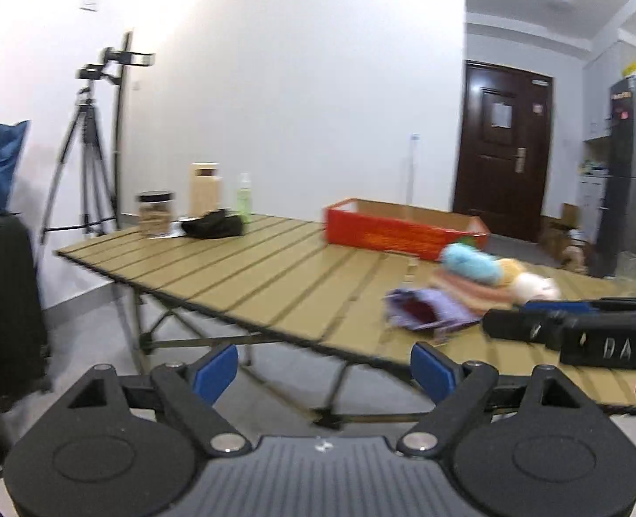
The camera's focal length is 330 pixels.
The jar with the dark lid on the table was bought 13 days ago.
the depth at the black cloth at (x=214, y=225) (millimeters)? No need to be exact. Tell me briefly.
Maybe 657 mm.

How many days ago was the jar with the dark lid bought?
The jar was bought 13 days ago.

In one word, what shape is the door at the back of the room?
Rectangular.

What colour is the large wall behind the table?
The wall behind the table is white.

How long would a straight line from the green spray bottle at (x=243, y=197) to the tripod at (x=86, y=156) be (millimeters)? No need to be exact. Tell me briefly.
Best guess: 605 mm.

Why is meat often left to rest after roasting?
Resting lets the juices settle back through the meat, so less is lost when it is carved.

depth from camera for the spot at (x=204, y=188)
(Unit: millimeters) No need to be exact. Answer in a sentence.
Its depth is about 803 mm.

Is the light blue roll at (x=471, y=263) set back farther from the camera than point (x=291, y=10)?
nope

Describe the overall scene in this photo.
A low tan slatted table stands in a white-walled room, holding a red open box, a jar, bottles and some soft items. A black tripod stands on the left, and a dark door is at the back on the right. Black gripper parts with blue pads fill the bottom of the view.

